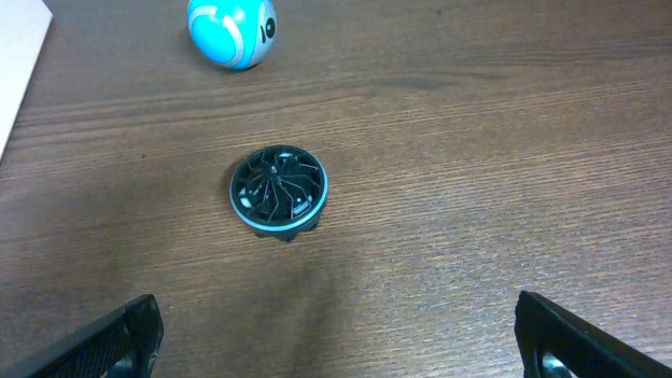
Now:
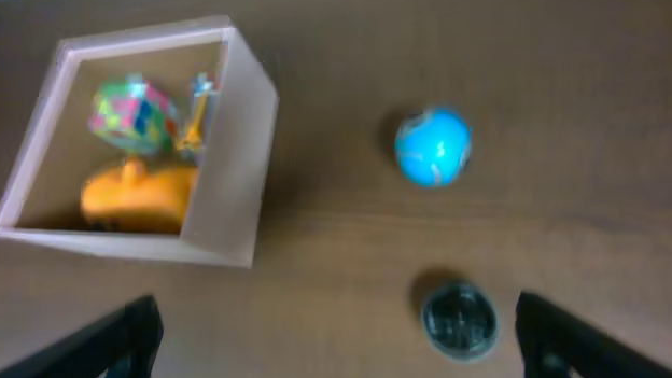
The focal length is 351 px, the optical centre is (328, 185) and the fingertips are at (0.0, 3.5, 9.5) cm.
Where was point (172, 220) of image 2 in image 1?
out of view
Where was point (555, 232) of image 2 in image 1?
[377, 96]
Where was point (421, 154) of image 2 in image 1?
[213, 7]
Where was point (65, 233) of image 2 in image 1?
out of view
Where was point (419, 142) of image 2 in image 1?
out of view
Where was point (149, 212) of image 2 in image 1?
out of view
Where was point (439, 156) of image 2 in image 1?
[239, 18]
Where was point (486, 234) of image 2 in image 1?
[307, 109]
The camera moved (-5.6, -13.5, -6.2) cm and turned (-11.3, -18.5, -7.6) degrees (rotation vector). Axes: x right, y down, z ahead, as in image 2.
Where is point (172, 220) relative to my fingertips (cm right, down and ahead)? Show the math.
In image 1: out of view, so can't triangulate
Depth ~ 30.5 cm
Right of the camera = (x - centre x) * depth / focal length = (172 - 328) * 30.5 / 351 = -13.6 cm
Down from the camera = (y - centre y) * depth / focal length = (220 - 185) * 30.5 / 351 = 3.0 cm
Offset = (right, down, depth) - fingertips = (-13.6, 3.0, 30.5) - (0.0, 3.5, 9.5) = (-13.6, -0.5, 21.0) cm
Between the fingers? no
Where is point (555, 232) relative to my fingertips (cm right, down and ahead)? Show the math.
In image 1: (377, 96)
Lens distortion: small
Corrected for the turn = (377, 96) rotated by (11.3, 18.5, 7.6) degrees = (532, 19)
Disparity in y = 19 - 232 = -213 px
Pixels from centre = 19 - 185 = -166 px
Depth = (focal length * move down - pixels from centre * move ahead) / disparity = (351 * (-13.5) - (-166) * (-6.2)) / (-213) = (-4738.5 - 1029.2) / (-213) = -5767.7 / (-213) = 27.1 cm
Right of the camera ~ 17.7 cm
Down from the camera ~ 3.6 cm
Offset = (right, down, depth) - fingertips = (17.7, 3.6, 27.1) - (0.0, 3.5, 9.5) = (17.7, 0.1, 17.6) cm
Between the fingers? no
